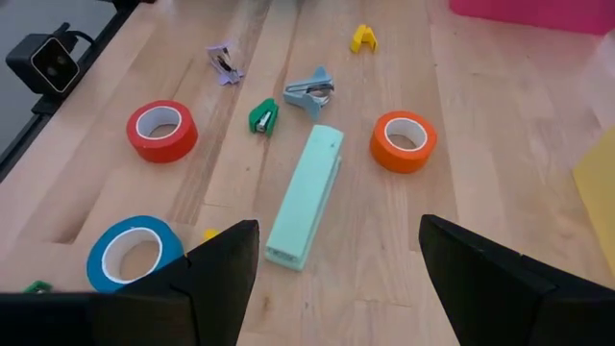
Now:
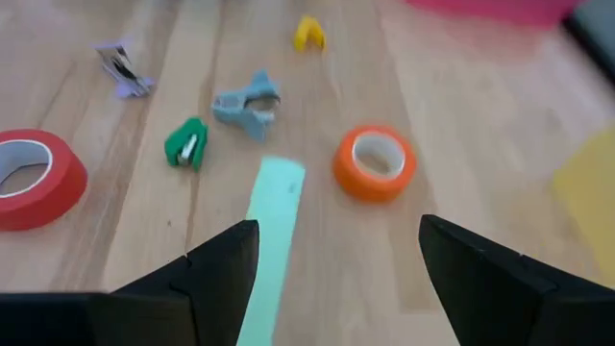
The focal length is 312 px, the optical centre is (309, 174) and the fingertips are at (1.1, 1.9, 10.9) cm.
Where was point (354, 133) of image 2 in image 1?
[387, 116]
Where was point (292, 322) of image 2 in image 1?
[321, 253]
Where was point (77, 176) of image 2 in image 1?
[193, 133]
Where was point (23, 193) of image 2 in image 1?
[165, 138]
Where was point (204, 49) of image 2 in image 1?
[280, 50]
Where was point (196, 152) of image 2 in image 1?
[269, 123]
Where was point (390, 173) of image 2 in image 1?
[414, 149]
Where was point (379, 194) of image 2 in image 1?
[403, 165]
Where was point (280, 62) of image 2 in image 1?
[337, 61]
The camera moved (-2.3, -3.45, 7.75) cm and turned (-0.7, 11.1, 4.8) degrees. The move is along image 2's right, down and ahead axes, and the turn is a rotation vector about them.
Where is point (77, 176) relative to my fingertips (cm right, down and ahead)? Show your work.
In image 1: (193, 133)
Lens distortion: small
Without the rotation = (193, 133) rotated by (0.7, -11.1, -4.8) degrees = (114, 138)
Shift in y = 138 − 176 = -38 px
Pixels from centre = 138 − 174 = -36 px
Depth = (focal length × move down − pixels from centre × move ahead) ÷ shift = (312 × (-3.45) − (-36) × 7.75) ÷ (-38) = (-1076.4 − (-279)) ÷ (-38) = -797.4 ÷ (-38) = 21.0 cm
Right of the camera ≈ -15.8 cm
Down from the camera ≈ 0.1 cm
From the fingertips = (right, down, depth) − fingertips = (-15.8, 0.1, 21.0) − (1.1, 1.9, 10.9) = (-16.9, -1.8, 10.1) cm
If I closed now, would that point be between the fingertips? no
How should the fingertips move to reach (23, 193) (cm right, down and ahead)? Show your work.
In image 1: (165, 138)
Lens distortion: small
Without the rotation = (165, 138) rotated by (0.7, -11.1, -4.8) degrees = (80, 146)
Shift in x = 80 − 23 = 57 px
Pixels from centre = 80 − 309 = -229 px
Depth = (focal length × move right − pixels from centre × move ahead) ÷ shift = (312 × (-2.3) − (-229) × 7.75) ÷ 57 = (-717.6 − (-1774.75)) ÷ 57 = 1057.15 ÷ 57 = 18.5 cm
Right of the camera ≈ -17.2 cm
Down from the camera ≈ 1.1 cm
From the fingertips = (right, down, depth) − fingertips = (-17.2, 1.1, 18.5) − (1.1, 1.9, 10.9) = (-18.3, -0.8, 7.6) cm
If I closed now, would that point be between the fingertips? no
